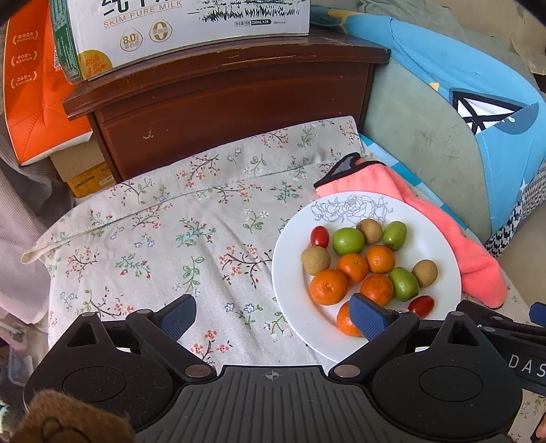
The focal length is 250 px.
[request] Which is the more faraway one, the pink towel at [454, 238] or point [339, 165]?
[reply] point [339, 165]
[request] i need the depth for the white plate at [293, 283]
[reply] 23.7cm
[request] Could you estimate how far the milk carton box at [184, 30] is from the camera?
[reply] 24.1cm
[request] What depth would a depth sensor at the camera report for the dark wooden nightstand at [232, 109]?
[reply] 32.1cm
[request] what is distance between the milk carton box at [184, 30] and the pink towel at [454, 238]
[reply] 43.7cm
